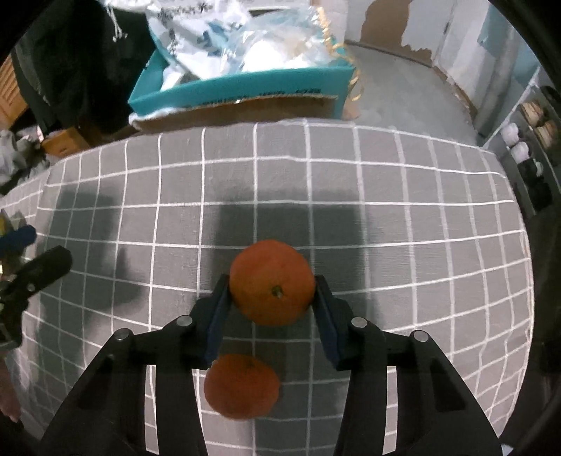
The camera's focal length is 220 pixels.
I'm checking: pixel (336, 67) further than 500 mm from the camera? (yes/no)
No.
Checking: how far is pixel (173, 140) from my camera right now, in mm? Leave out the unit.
155
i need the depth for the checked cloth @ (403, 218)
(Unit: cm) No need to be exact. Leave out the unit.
15
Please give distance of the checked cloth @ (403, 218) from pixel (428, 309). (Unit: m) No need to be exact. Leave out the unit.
0.08
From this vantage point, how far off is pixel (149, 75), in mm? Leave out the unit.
281
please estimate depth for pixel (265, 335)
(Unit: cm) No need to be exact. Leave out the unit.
13
